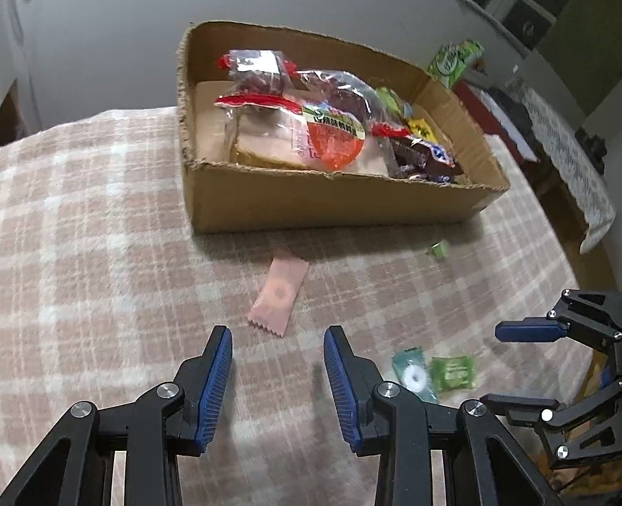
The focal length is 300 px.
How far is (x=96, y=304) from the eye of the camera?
0.413 feet

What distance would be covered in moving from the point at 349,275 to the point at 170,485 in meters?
0.160

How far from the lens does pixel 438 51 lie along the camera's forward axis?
27.48 inches

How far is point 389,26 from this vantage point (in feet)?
1.920

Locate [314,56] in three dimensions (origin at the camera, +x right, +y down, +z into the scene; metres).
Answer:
(0.008, -0.181, 0.232)

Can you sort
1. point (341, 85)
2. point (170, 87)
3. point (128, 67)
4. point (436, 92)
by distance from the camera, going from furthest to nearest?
1. point (170, 87)
2. point (128, 67)
3. point (436, 92)
4. point (341, 85)

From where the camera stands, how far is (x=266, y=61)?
15.1cm

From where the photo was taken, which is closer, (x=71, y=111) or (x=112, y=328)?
(x=112, y=328)

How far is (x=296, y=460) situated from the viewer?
12.8cm

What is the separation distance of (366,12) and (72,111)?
0.726 m

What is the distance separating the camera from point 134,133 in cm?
17.9

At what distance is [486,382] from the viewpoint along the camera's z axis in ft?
0.626

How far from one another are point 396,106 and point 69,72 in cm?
62.7

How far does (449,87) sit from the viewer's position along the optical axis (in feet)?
2.387

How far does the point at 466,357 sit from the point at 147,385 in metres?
0.209

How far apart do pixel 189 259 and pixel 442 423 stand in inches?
5.72

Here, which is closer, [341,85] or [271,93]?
[271,93]

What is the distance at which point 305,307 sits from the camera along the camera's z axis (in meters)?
0.169

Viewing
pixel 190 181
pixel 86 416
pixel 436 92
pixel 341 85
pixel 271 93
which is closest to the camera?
pixel 86 416

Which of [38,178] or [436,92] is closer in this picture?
[38,178]

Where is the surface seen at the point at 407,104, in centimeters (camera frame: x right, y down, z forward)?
(10.6, -15.6, 27.7)

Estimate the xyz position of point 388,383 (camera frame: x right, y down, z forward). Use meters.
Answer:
(0.024, 0.039, 0.081)

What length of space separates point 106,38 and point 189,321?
1.974 ft
